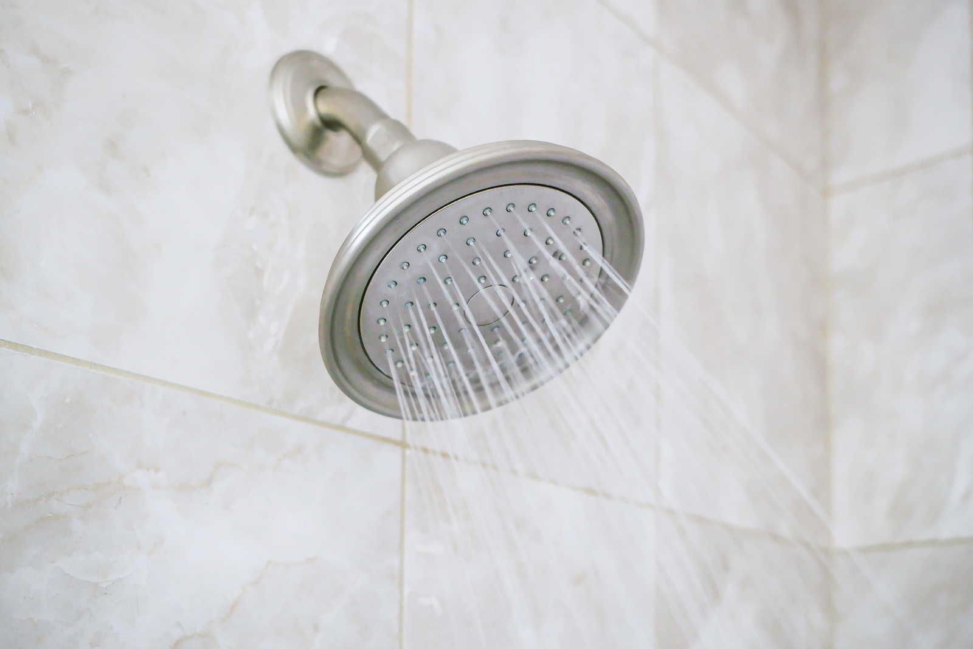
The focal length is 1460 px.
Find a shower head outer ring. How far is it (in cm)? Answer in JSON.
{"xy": [438, 196], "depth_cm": 60.1}
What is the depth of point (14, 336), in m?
0.633
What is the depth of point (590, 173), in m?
0.629
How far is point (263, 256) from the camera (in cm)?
74.1
